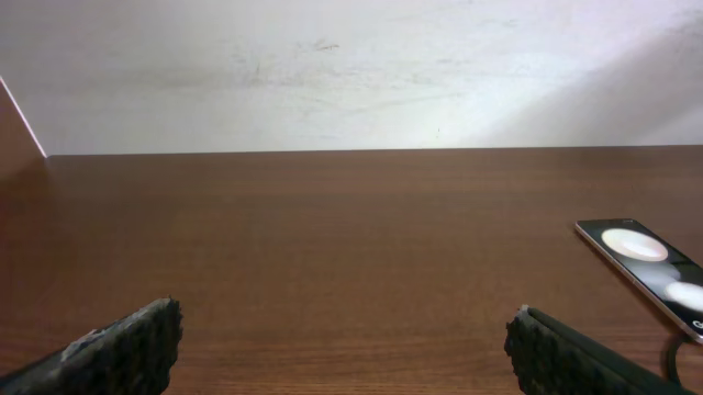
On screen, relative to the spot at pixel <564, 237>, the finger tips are lower.
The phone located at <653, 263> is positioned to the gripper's right.
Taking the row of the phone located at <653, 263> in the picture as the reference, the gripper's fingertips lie below it.
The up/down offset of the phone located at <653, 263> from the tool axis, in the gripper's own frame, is 13.6 centimetres down.
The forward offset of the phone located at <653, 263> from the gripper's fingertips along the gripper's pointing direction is 20.9 centimetres.
